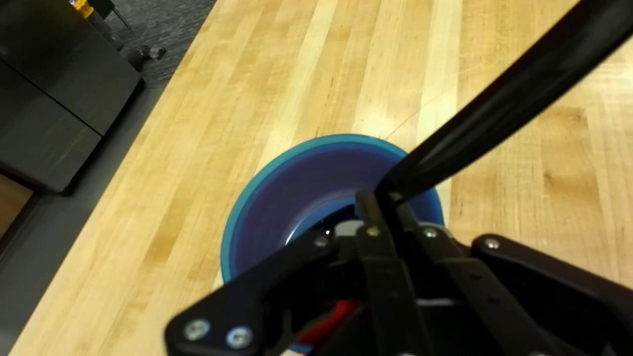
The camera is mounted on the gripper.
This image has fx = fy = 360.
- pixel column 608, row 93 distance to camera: 23.8 cm
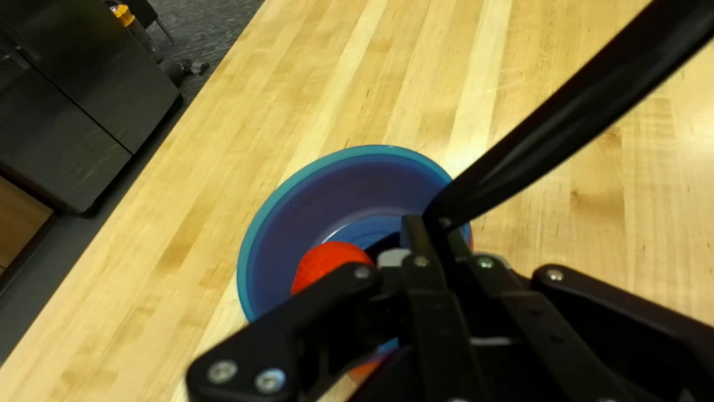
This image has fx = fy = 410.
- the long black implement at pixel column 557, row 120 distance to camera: 9.7 cm
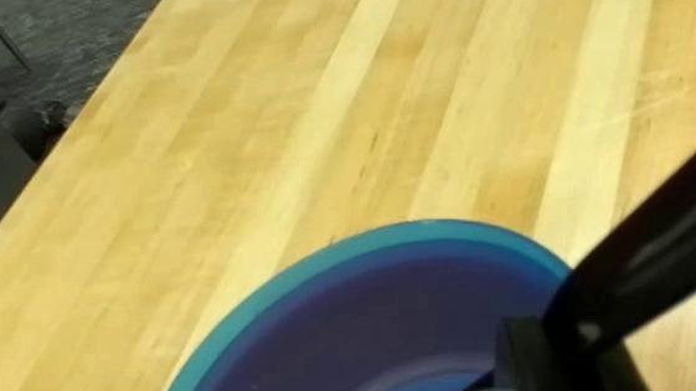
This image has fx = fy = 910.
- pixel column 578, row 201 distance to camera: 31.5 cm
